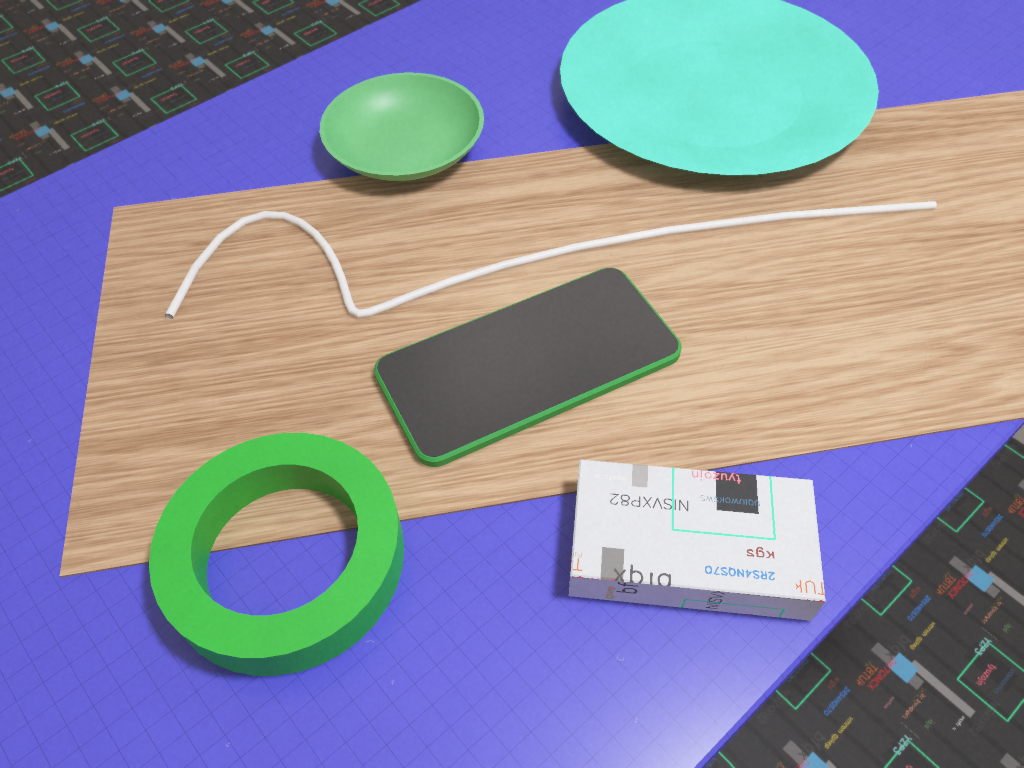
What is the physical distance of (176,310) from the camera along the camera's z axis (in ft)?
1.655

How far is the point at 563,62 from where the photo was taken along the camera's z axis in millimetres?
616

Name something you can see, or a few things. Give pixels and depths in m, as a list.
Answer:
- phone [523,364]: 0.469 m

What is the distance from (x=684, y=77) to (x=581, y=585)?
0.410m

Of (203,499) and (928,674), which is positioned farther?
(928,674)

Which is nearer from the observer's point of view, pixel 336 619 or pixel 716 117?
pixel 336 619

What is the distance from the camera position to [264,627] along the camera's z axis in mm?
367

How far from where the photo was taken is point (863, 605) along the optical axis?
124.4 cm

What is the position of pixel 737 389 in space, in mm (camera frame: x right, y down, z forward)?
(123, 3, 466)

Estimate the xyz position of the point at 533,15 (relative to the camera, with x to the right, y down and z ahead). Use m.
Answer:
(0.017, -0.298, 0.692)

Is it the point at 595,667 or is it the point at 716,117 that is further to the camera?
the point at 716,117

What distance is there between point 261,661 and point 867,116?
0.501 m

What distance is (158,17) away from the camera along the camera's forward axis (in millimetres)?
2203

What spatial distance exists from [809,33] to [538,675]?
515 mm

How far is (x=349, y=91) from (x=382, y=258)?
5.67 inches

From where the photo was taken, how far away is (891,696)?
1.167 metres

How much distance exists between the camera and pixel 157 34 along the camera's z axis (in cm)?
215.7

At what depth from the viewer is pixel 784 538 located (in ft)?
1.272
